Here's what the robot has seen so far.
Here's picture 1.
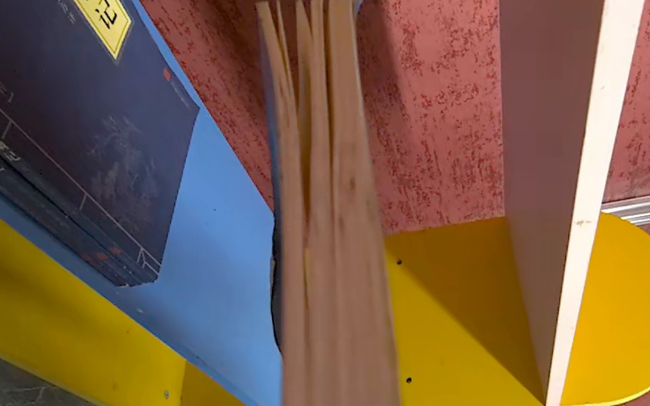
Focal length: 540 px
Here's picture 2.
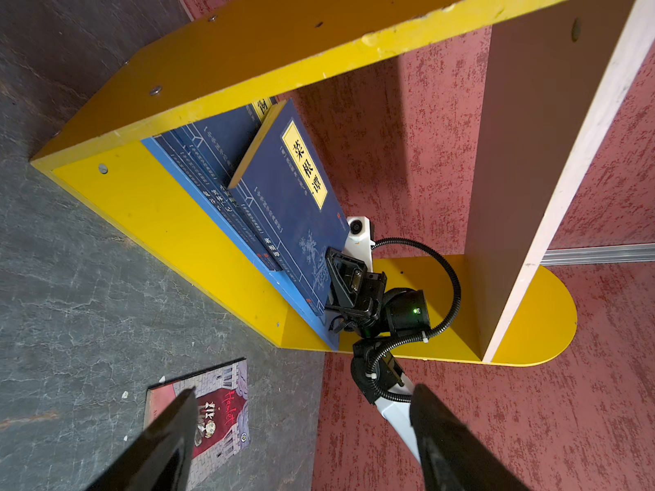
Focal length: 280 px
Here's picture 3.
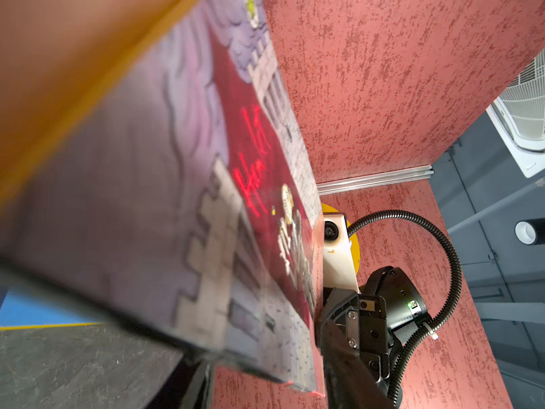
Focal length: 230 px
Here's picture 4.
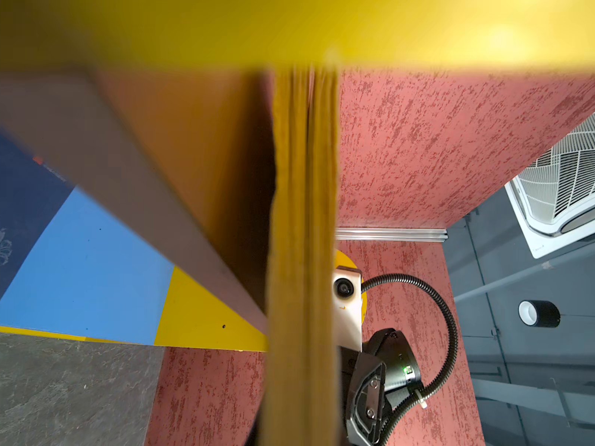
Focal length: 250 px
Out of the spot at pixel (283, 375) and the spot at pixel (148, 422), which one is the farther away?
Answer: spot at pixel (148, 422)
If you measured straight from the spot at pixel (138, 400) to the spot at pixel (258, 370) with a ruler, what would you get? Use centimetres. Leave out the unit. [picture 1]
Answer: 13.3
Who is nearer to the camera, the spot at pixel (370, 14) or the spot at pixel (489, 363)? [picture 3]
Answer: spot at pixel (370, 14)
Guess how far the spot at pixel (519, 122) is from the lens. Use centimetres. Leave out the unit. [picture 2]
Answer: 24.0
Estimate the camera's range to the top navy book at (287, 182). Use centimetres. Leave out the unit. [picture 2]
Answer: 26.9
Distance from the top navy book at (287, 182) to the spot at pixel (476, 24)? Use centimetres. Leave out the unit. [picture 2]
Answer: 18.1
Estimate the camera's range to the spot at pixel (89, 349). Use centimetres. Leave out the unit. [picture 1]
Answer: 48.3
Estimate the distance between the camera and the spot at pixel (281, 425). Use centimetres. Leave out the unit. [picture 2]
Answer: 60.7
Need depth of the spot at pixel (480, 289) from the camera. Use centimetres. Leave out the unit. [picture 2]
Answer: 44.8
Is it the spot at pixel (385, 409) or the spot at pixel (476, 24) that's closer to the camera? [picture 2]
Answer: spot at pixel (476, 24)
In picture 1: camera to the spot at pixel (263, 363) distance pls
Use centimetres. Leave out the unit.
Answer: 51.9
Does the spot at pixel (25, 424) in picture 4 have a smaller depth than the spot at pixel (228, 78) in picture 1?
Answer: Yes
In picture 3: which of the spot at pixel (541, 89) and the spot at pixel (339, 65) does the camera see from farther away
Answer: spot at pixel (541, 89)
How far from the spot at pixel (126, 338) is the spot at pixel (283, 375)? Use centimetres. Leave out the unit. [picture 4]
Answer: 44.3
